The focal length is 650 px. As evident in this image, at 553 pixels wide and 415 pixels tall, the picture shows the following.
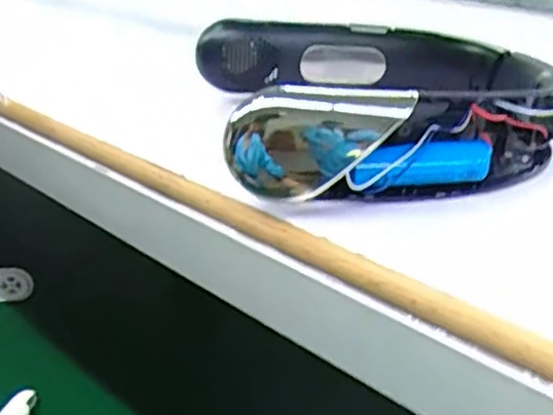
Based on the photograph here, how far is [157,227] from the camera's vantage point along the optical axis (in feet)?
2.674

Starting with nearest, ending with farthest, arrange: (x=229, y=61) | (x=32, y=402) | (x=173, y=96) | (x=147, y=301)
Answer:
(x=229, y=61) < (x=32, y=402) < (x=147, y=301) < (x=173, y=96)

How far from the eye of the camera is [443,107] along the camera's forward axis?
0.959 feet

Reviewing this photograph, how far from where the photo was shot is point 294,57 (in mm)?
449

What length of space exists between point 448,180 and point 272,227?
8.7 cm

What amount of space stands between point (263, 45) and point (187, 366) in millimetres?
873

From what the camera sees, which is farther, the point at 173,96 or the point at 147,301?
the point at 173,96

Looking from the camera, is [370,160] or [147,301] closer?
[370,160]

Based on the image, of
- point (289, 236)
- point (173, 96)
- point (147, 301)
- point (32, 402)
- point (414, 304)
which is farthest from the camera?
point (173, 96)

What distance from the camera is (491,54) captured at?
0.408m

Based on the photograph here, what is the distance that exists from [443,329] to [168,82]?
101.9cm

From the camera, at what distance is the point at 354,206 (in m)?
0.303

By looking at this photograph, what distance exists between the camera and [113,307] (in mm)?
1042

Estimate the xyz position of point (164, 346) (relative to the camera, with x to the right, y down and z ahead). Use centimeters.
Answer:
(-19.6, 24.4, 115.2)

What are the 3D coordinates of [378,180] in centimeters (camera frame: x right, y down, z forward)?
(4.7, -1.2, 29.6)

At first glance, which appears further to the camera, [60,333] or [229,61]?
[60,333]

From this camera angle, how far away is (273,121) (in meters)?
0.305

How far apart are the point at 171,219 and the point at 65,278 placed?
322 millimetres

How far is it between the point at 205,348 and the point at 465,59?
870mm

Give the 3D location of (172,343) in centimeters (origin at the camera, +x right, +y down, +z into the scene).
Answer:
(-18.3, 23.9, 115.0)

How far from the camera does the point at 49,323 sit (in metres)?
1.074

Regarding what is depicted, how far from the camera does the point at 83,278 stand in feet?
3.323

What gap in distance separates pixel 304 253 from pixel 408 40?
0.730 feet
